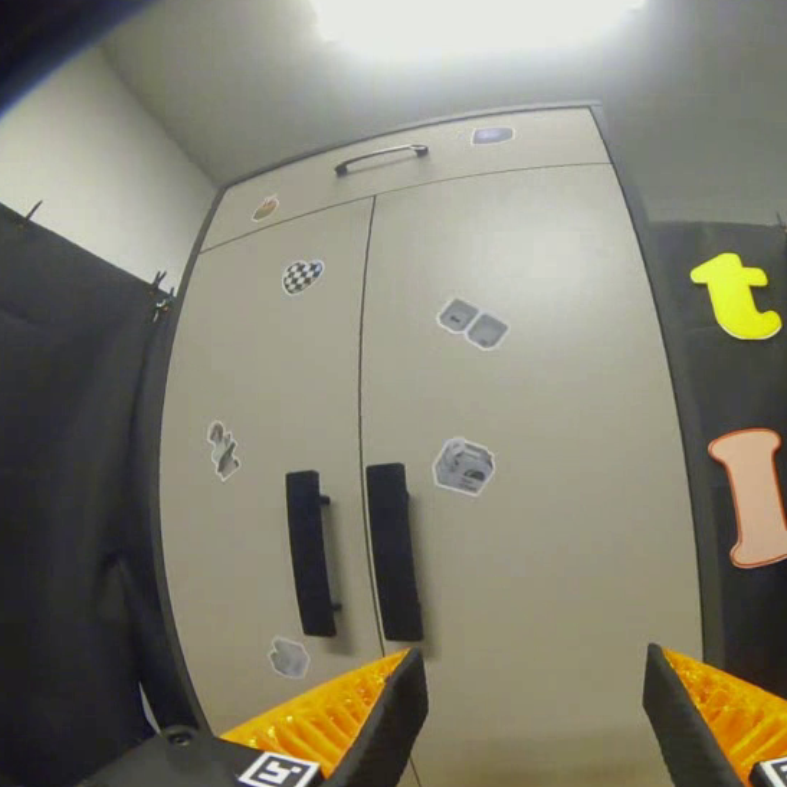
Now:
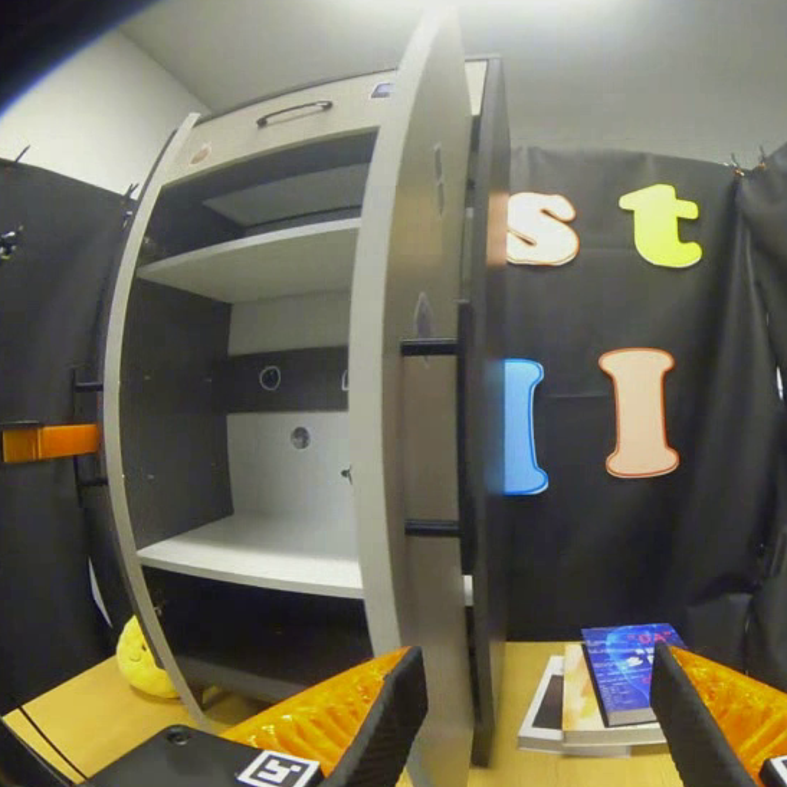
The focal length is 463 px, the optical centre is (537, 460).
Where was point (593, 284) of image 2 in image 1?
[685, 364]
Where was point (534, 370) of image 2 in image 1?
hidden
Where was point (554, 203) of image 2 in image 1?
hidden
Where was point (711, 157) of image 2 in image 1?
[758, 219]
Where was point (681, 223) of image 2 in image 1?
[753, 292]
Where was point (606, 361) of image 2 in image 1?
[716, 449]
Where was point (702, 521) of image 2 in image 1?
out of view
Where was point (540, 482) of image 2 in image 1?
hidden
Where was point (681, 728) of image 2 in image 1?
on the gripper
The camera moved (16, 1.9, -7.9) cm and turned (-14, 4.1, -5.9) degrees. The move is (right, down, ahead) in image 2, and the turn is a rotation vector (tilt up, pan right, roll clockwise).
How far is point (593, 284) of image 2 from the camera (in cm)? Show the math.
Match in image 1: (685, 364)
Lens distortion: too large to triangulate
Estimated depth ≈ 95.9 cm
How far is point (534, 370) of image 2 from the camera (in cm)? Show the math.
Match in image 1: hidden, so can't triangulate
Estimated depth ≈ 91.5 cm
